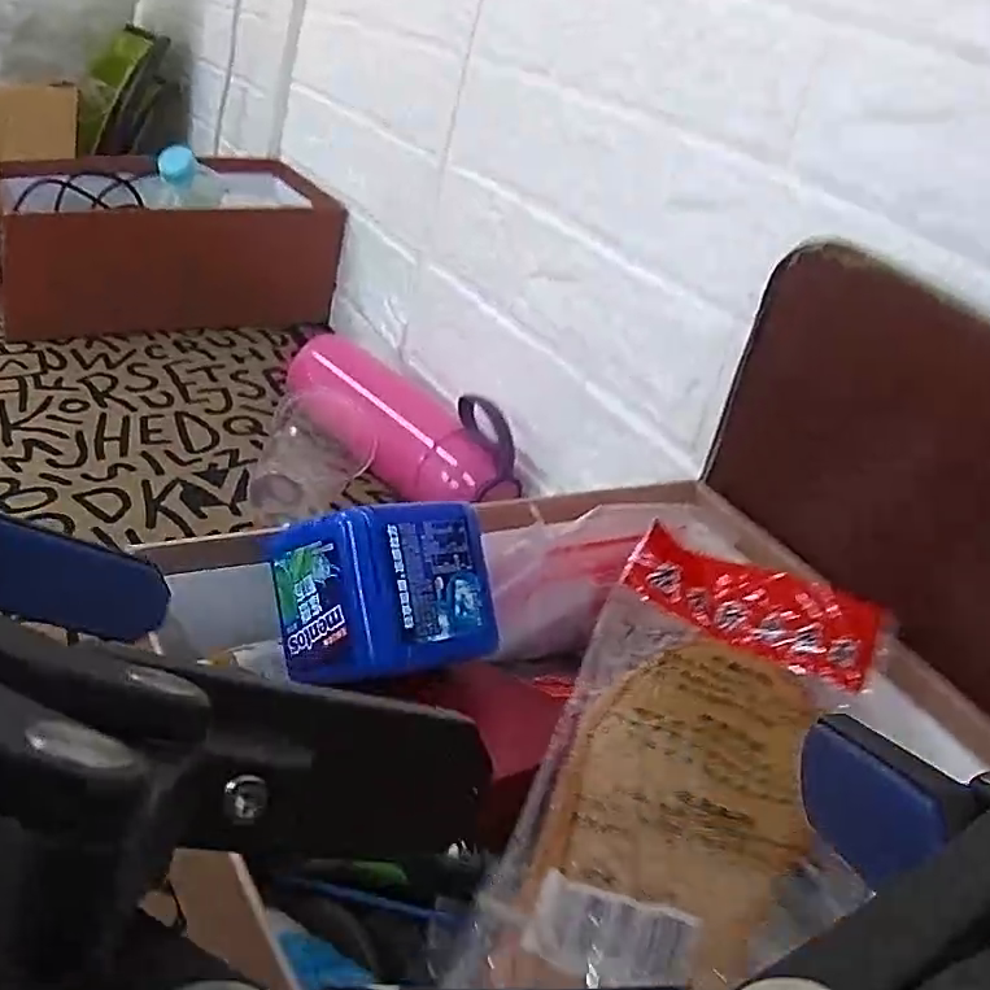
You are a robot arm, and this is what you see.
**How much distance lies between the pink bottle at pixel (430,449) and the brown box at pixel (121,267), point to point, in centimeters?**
30.4 cm

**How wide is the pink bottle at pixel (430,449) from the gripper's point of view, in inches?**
2.6 in

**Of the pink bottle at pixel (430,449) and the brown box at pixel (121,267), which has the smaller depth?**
the pink bottle

